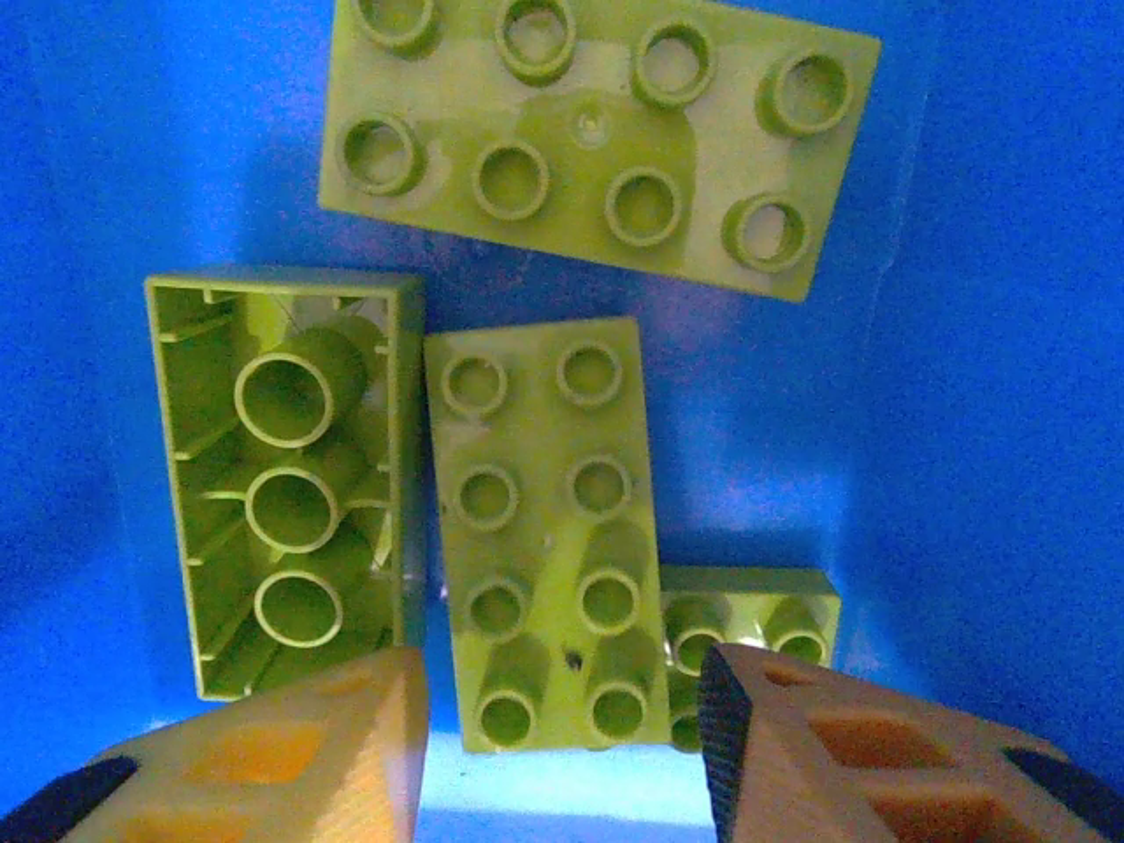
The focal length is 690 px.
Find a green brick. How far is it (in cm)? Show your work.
Location: (548, 529)
Opposite edges: (443, 547), (656, 529)
Size in the image = sqrt((656 - 443)**2 + (547 - 529)**2) = 214 px
True size ~ 3.3 cm
Depth = focal length * true size / size in the image = 690 * 3.3 / 214 = 10.6 cm
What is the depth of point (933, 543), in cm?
9.2
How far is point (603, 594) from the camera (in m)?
0.109
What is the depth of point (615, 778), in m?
0.142
